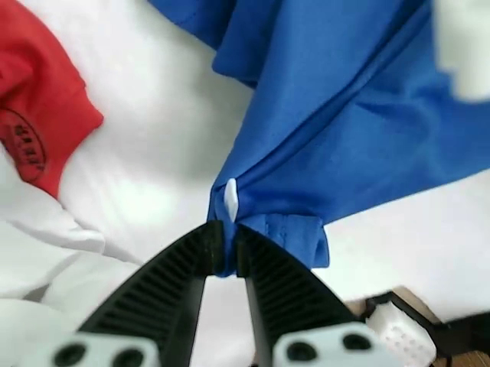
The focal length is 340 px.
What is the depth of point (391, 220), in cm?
19.2
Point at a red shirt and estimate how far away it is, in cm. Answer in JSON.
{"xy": [38, 115], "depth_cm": 13.4}
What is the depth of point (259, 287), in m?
0.095
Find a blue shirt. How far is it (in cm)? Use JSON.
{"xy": [344, 130], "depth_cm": 14.2}
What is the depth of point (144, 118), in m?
0.152
